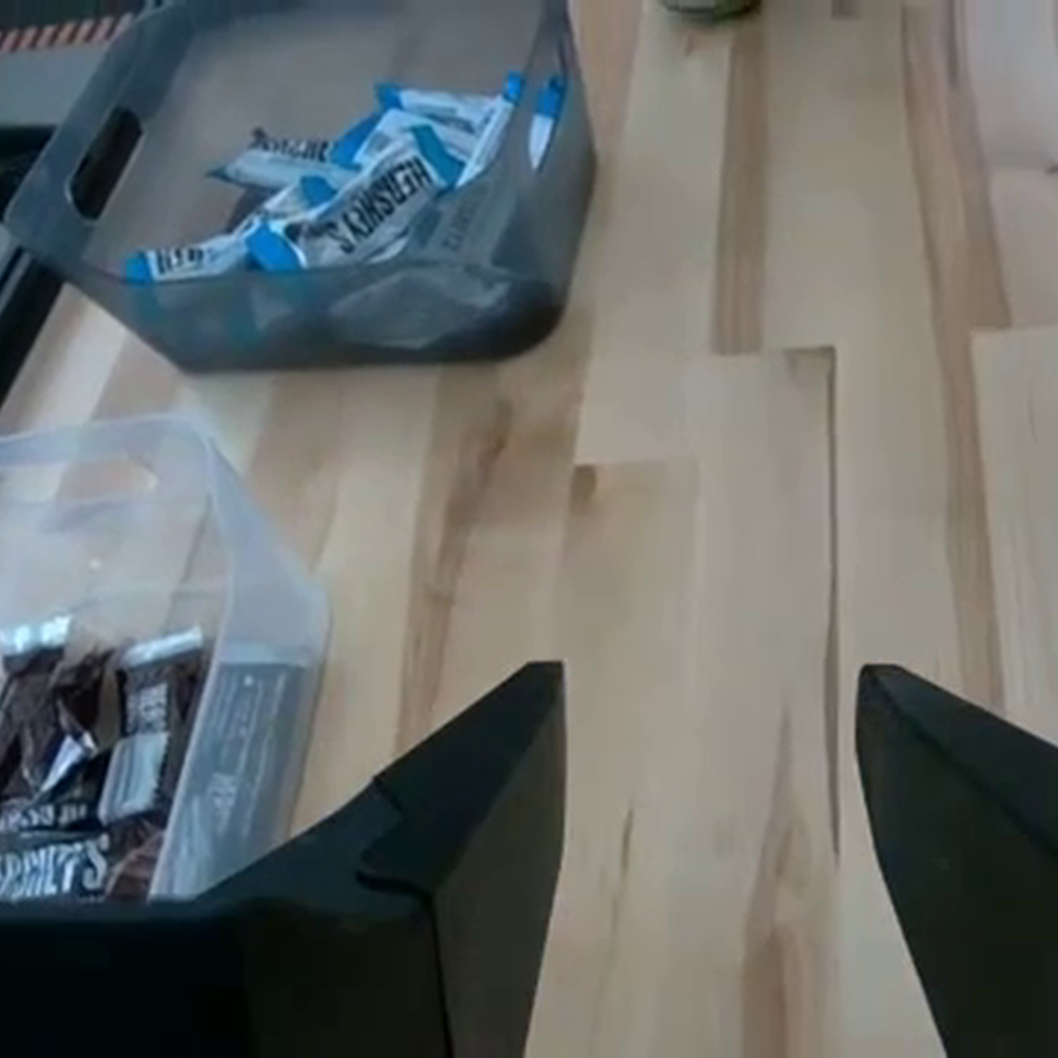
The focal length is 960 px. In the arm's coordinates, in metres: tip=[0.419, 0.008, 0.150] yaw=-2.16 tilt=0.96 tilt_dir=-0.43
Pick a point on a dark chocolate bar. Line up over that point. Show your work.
Dark chocolate bar: pixel (22, 868)
Going straight down, the gripper lands at: (814, 951)
Offset right in the image: about -0.211 m
Offset up in the image: about 0.025 m
Image right, in the arm's axes = (cos(yaw), sin(yaw)) = (cos(-2.16), sin(-2.16)) = (-0.556, -0.831)
Image up, in the arm's axes = (-sin(yaw), cos(yaw)) = (0.831, -0.556)
Move = offset right * image right + offset up * image up = -0.211 * (-0.556, -0.831) + 0.025 * (0.831, -0.556) = (0.138, 0.161) m
Target = tip + move = (0.419, 0.008) + (0.138, 0.161) = (0.557, 0.169) m
Length of the move = sqrt(0.138^2 + 0.161^2) = 0.212 m
Lined up before moving (within 0.02 m)? 0.212 >= 0.02, so no
